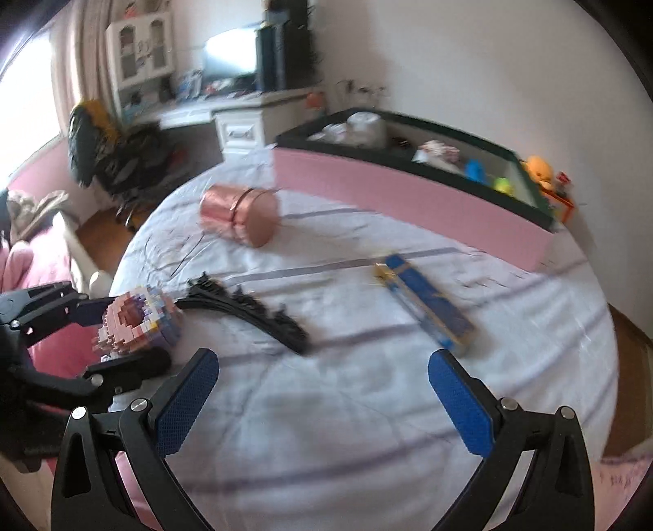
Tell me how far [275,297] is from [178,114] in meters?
1.392

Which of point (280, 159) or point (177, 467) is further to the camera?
point (280, 159)

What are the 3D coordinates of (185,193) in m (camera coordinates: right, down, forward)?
(-0.157, -0.100, 0.247)

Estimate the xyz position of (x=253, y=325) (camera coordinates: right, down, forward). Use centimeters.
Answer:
(-3.8, 2.5, 13.7)

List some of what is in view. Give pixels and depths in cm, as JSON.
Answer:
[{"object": "copper tin", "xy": [241, 215], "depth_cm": 16.0}, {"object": "blue box", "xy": [429, 304], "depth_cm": 13.5}, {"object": "pink storage box", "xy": [408, 204], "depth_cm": 19.6}]

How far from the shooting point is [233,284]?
0.518ft

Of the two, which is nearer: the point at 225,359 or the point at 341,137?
the point at 225,359

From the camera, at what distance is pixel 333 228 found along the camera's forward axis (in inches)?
7.83

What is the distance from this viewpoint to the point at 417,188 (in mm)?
183

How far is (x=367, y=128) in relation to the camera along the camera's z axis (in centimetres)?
28.3

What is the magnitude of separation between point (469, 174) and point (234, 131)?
39.65 inches

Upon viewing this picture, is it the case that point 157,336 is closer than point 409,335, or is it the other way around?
point 157,336

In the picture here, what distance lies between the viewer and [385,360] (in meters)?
0.124

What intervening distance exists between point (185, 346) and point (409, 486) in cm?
13.7

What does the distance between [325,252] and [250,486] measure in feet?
0.498

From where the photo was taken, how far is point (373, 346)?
0.130 meters

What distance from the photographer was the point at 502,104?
70.3cm

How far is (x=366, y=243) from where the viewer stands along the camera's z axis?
18.6 cm
